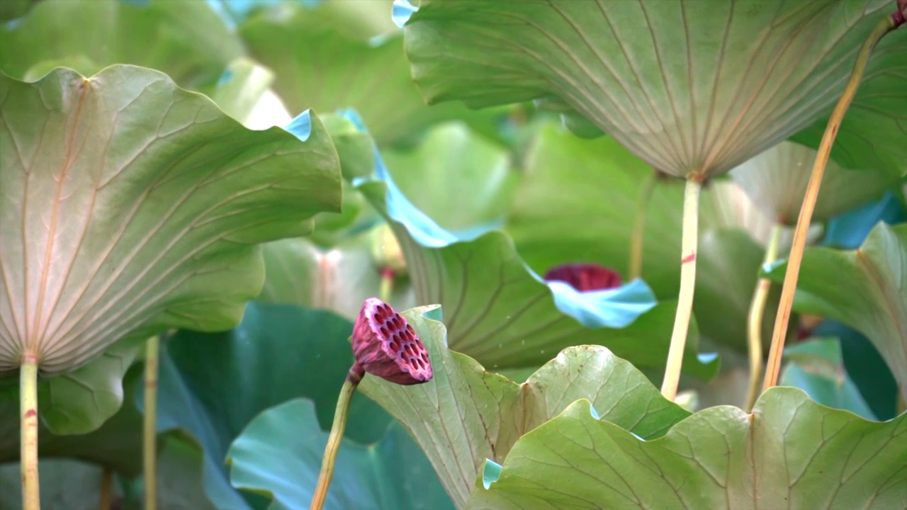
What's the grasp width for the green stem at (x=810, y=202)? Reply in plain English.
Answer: The green stem at (x=810, y=202) has a width of 1 cm.
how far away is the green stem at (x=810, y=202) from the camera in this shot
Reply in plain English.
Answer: The camera's distance to the green stem at (x=810, y=202) comes out to 138 cm.
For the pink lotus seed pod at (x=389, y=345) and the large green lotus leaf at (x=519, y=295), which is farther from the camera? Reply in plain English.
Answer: Between the large green lotus leaf at (x=519, y=295) and the pink lotus seed pod at (x=389, y=345), the one that lies farther from the camera is the large green lotus leaf.
